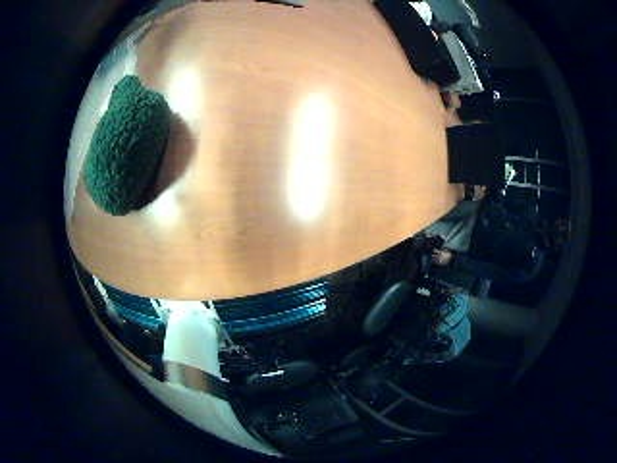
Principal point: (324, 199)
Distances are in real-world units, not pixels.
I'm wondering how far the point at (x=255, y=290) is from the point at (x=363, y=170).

About 26.2cm

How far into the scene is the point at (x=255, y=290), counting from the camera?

About 17.4cm

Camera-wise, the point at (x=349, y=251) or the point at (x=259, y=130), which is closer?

The point at (x=259, y=130)

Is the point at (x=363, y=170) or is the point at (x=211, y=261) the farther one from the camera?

The point at (x=363, y=170)

